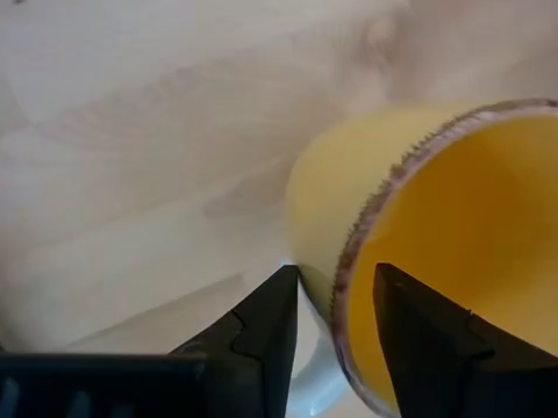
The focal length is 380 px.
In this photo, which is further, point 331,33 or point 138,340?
point 138,340

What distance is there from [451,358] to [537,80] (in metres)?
0.185

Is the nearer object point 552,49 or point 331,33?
point 331,33

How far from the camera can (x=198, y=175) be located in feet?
0.543

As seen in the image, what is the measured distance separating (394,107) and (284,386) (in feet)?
0.446

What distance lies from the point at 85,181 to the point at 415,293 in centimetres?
13.6

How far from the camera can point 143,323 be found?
0.589 ft

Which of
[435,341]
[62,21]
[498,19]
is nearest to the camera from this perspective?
[435,341]

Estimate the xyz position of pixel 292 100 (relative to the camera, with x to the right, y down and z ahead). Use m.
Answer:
(0.006, -0.047, 0.164)

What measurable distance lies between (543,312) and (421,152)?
7.8cm

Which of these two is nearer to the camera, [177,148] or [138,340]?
[177,148]

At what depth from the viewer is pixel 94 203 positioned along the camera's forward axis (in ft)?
0.525

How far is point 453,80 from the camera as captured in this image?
177 millimetres

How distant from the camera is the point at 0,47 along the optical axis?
138mm

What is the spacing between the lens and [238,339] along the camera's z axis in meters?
0.061

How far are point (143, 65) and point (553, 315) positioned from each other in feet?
0.548

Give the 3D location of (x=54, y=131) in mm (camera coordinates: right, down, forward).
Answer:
(-88, -30, 149)

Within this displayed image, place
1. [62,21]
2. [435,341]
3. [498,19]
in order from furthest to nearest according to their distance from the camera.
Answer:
[498,19]
[62,21]
[435,341]

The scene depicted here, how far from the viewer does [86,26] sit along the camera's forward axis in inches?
5.57

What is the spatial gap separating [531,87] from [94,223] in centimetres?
21.9

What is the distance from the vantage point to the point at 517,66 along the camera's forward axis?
0.596 feet

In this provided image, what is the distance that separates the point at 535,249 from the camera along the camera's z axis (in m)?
0.117

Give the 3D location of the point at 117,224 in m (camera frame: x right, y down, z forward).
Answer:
(-0.069, 0.007, 0.164)
